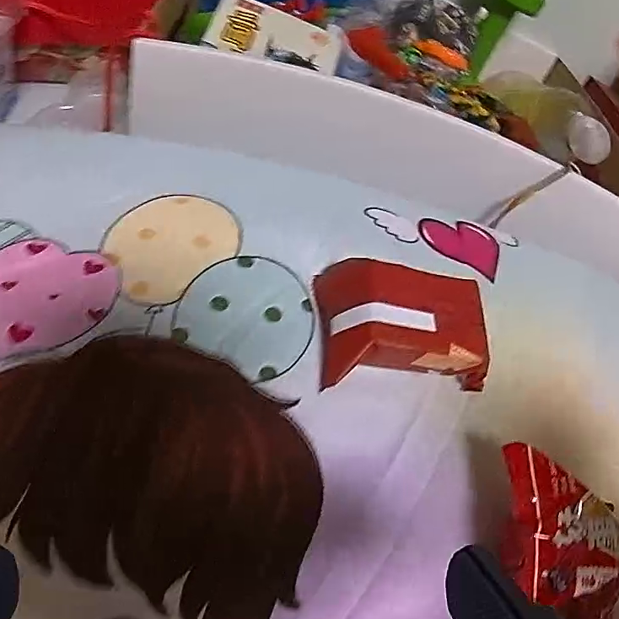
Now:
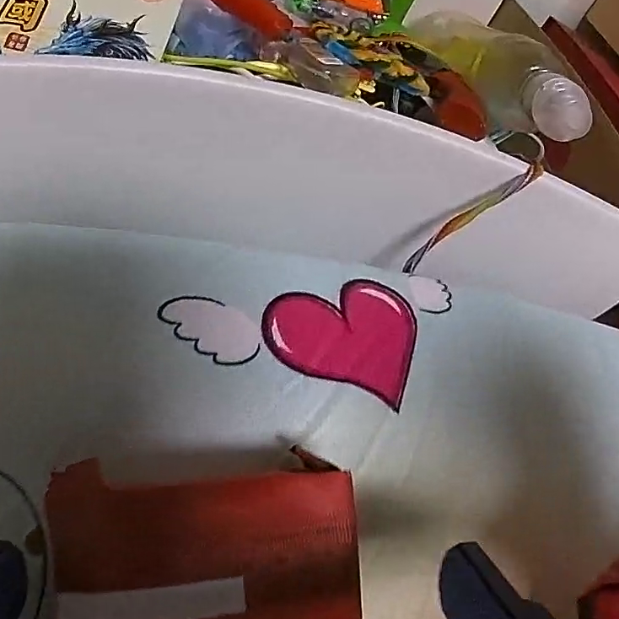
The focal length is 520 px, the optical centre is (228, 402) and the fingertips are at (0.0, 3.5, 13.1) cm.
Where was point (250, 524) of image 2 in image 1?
[435, 291]
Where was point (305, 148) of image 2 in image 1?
[432, 143]
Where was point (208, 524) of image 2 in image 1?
[416, 286]
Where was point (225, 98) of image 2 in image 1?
[387, 106]
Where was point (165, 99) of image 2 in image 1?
[360, 103]
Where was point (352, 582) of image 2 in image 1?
[485, 332]
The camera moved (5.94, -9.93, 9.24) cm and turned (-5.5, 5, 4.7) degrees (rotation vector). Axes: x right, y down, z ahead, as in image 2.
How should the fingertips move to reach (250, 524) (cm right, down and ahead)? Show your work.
Same point in image 1: (435, 291)
Lens distortion: significant, but it mostly cancels in the depth
With the camera's turn undone = (435, 291) rotated by (5.5, -5, -4.7) degrees = (377, 227)
Disparity in y = 227 - 524 = -297 px
Pixels from centre = 227 - 402 = -175 px
Depth = (focal length × move down - pixels from centre × move ahead) / disparity = (520 × (-9.93) - (-175) × 9.24) / (-297) = (-5163.6 - (-1617)) / (-297) = -3546.6 / (-297) = 11.9 cm
Right of the camera = (x - centre x) × depth / focal length = (250 - 228) × 11.9 / 520 = 0.5 cm
Down from the camera = (y - centre y) × depth / focal length = (524 - 402) × 11.9 / 520 = 2.8 cm
From the fingertips = (right, down, depth) - fingertips = (0.5, 2.8, 11.9) - (0.0, 3.5, 13.1) = (0.5, -0.7, -1.2) cm
Between the fingers? yes
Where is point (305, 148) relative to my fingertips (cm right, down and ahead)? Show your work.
Same point in image 1: (432, 143)
Lens distortion: too large to triangulate
Depth by eye ≈ 16.3 cm
Right of the camera ≈ 2.7 cm
Down from the camera ≈ -8.8 cm
From the fingertips = (right, down, depth) - fingertips = (2.7, -8.8, 16.3) - (0.0, 3.5, 13.1) = (2.7, -12.3, 3.2) cm
Between the fingers? no
